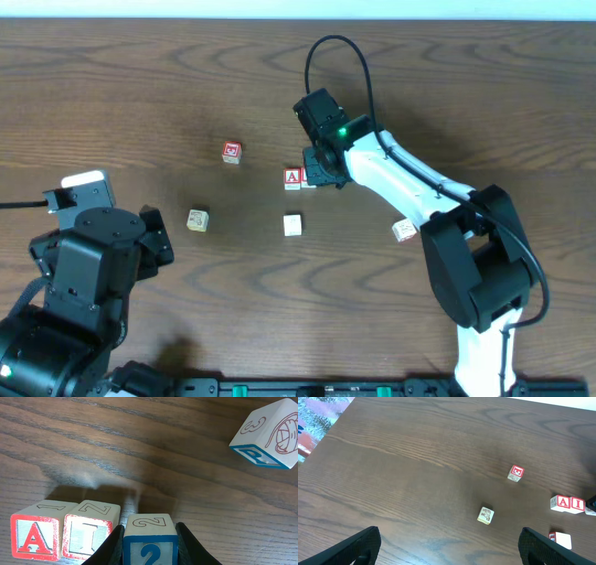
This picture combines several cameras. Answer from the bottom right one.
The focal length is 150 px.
gripper advance needed to reach the block at (563, 503) - 23.3 centimeters
the block at (563, 503) horizontal offset from tool tip - right 28.0 centimeters
